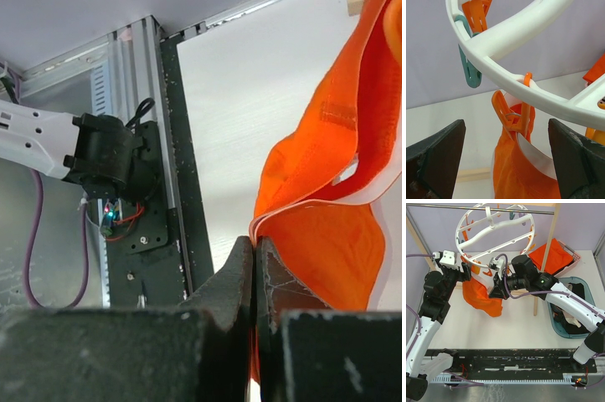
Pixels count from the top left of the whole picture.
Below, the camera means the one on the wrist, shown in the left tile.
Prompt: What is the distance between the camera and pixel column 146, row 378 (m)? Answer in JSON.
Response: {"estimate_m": 0.032}

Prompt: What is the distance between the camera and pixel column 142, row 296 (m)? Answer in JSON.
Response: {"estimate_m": 0.502}

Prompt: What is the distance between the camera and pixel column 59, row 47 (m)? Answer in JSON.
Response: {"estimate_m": 0.707}

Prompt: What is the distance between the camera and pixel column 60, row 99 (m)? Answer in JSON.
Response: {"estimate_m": 0.690}

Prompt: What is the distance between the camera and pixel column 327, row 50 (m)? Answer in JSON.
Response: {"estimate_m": 0.488}

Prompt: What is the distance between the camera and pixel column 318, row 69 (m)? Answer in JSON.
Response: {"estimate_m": 0.486}

